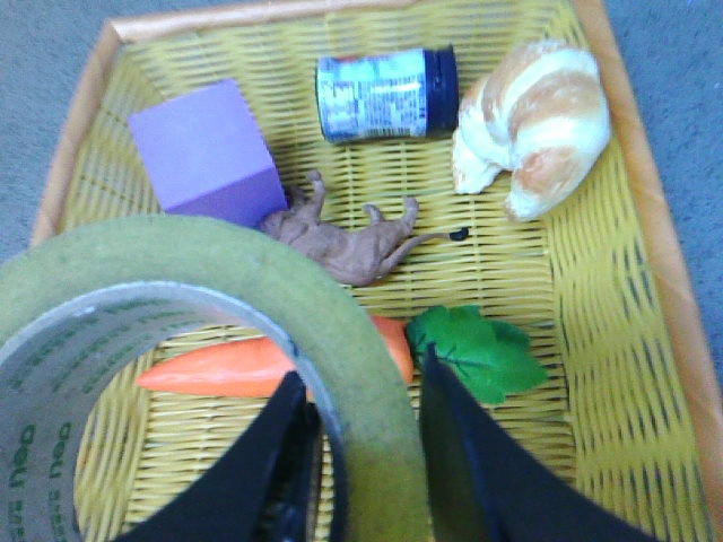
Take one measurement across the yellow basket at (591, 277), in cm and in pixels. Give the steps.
Actual span ≈ 33.7 cm
Opposite edges: (108, 22), (692, 299)
Span in pixels = √((692 - 108)² + (299 - 22)²) = 646 px
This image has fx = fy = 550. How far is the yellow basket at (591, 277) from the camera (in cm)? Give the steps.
Depth = focal length · actual span / span in pixels = 550 · 33.7 / 646 = 28.7 cm
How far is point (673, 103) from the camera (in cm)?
34.5
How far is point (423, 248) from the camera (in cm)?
31.5
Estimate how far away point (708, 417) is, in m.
0.201
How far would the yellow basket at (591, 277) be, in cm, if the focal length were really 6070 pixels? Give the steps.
Depth = focal length · actual span / span in pixels = 6070 · 33.7 / 646 = 316.7 cm
